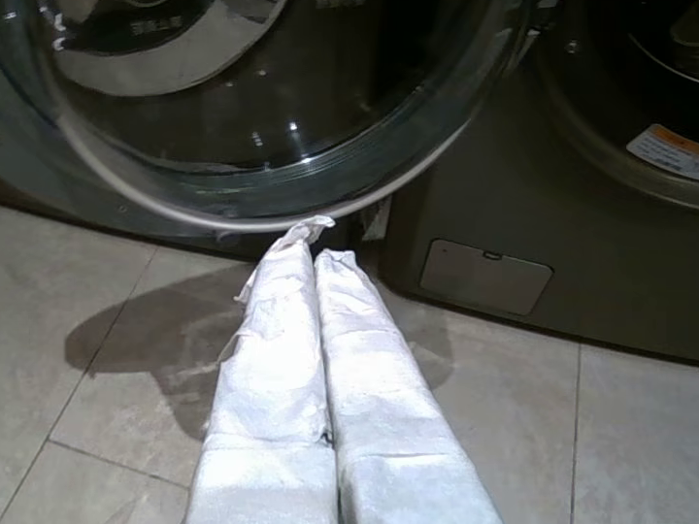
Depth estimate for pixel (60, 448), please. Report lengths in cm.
Relative to the camera, pixel (60, 448) sits at a depth of 78.0 cm.

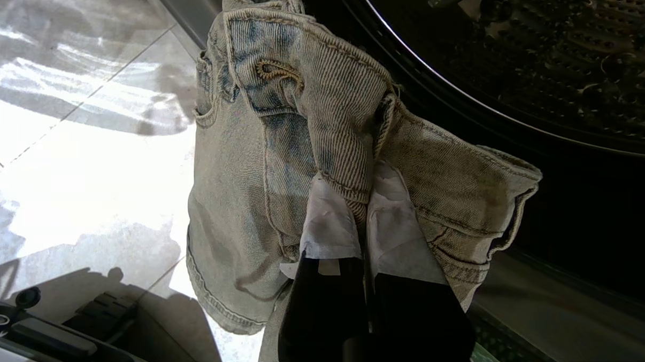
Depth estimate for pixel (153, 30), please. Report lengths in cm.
Relative to the camera, pixel (153, 30) sits at a depth of 64.9 cm.

